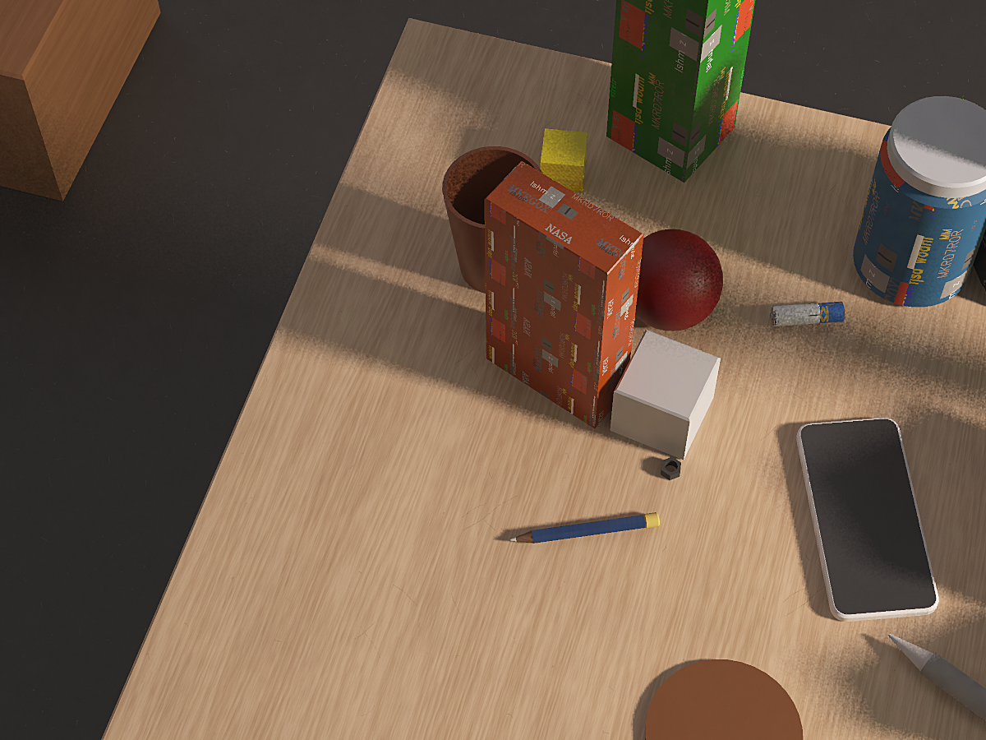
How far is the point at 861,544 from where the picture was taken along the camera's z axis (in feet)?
4.110

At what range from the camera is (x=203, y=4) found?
272.0 cm

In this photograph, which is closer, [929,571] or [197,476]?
[929,571]

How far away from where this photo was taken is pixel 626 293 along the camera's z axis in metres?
1.202

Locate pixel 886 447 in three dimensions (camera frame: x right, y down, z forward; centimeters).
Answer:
(26.4, 5.2, 129.1)

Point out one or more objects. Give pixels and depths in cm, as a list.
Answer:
- ball (677,280): 129.5 cm
- phone (866,520): 126.2 cm

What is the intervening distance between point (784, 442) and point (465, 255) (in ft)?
0.833

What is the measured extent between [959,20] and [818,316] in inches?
58.72

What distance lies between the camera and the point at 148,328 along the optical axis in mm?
2431

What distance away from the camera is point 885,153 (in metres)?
1.275

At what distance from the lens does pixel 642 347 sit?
128.0 cm

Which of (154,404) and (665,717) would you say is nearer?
(665,717)

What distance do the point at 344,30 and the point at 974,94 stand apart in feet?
2.874

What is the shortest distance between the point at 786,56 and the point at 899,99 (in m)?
0.167

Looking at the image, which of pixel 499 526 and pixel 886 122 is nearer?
pixel 499 526

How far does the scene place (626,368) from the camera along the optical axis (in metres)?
1.272

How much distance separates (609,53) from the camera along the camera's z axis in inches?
105.06

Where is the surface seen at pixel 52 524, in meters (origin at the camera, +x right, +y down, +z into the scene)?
(-0.524, 0.183, 2.285)
